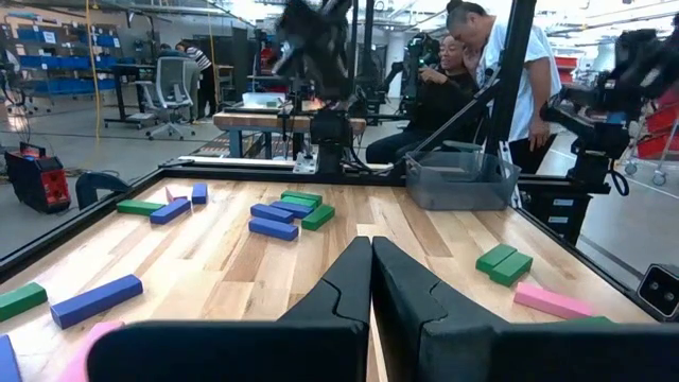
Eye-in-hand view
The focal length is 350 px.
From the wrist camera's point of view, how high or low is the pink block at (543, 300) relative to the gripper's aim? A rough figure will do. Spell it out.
nineteen centimetres down
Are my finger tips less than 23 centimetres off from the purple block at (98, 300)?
nope
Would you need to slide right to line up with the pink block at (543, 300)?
yep
